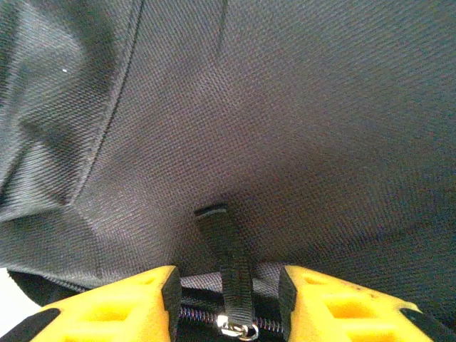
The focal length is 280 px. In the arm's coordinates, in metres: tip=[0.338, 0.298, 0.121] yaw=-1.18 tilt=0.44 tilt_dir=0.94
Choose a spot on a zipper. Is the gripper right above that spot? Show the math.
Zipper: at (199, 313)
Spot straight below the gripper: (230, 279)
Offset right in the picture ≈ -0.011 m
Offset up in the picture ≈ -0.015 m
Picture right, in the arm's axes = (cos(yaw), sin(yaw)) = (cos(-1.18), sin(-1.18)) = (0.381, -0.925)
Picture up, in the arm's axes = (-sin(yaw), cos(yaw)) = (0.925, 0.381)
Move = offset right · picture right + offset up · picture up = -0.011 · (0.381, -0.925) + (-0.015) · (0.925, 0.381) = (-0.018, 0.004) m
Goal = tip + move = (0.338, 0.298) + (-0.018, 0.004) = (0.320, 0.302) m
Length of the move = √((-0.018)² + 0.004²) = 0.018 m
Lined up (within 0.02 m)? 0.018 < 0.02, so yes
